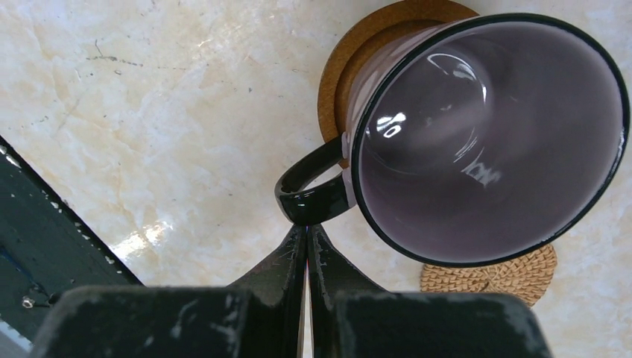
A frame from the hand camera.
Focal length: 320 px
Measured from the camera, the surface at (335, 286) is 76 millimetres away.
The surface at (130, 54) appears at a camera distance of 184 millimetres.
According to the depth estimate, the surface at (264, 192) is 219 millimetres from the camera.
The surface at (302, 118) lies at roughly 198 millimetres from the camera.
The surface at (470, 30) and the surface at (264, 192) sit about 157 millimetres from each other.
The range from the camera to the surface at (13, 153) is 208 millimetres.
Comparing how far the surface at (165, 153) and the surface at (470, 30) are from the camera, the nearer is the surface at (470, 30).
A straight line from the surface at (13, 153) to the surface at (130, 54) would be 109 millimetres long.
